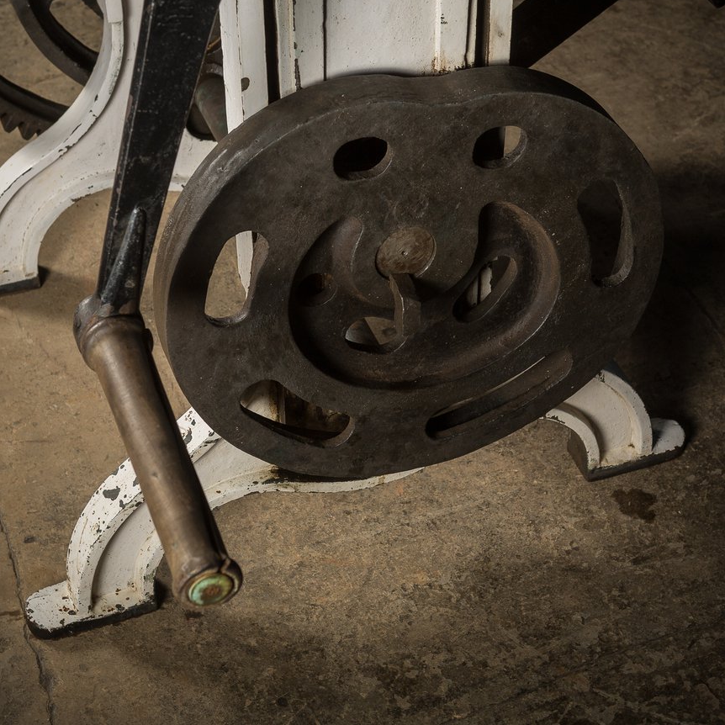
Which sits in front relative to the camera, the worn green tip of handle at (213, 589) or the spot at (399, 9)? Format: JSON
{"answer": "worn green tip of handle at (213, 589)"}
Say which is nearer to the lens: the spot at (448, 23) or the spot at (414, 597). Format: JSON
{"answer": "spot at (448, 23)"}
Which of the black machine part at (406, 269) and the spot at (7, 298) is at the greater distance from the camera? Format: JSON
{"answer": "spot at (7, 298)"}
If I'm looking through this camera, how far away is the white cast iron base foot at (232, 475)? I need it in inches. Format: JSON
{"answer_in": 48.9}
